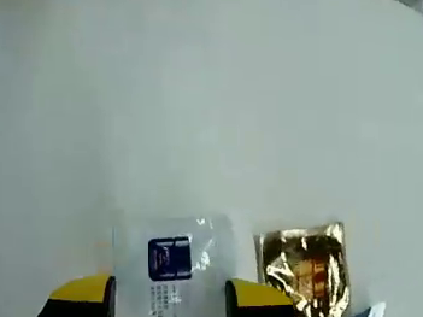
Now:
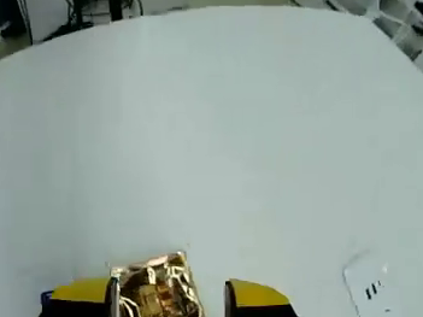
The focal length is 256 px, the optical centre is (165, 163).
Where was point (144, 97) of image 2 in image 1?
[260, 23]
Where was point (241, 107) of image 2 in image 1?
[355, 60]
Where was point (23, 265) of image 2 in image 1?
[104, 218]
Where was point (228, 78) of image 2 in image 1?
[336, 29]
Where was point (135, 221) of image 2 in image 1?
[280, 159]
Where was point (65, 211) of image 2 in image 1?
[180, 137]
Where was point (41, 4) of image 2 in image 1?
out of view
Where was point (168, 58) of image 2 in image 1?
out of view
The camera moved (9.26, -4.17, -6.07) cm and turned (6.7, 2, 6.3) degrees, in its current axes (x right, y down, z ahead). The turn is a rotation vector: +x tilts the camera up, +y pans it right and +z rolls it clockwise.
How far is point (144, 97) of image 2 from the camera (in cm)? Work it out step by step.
Match in image 1: (260, 23)
Lens distortion: too large to triangulate
Depth by eye ~ 28.0 cm
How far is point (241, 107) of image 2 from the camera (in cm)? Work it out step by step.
Match in image 1: (355, 60)
Lens distortion: too large to triangulate
Depth by eye ~ 27.5 cm
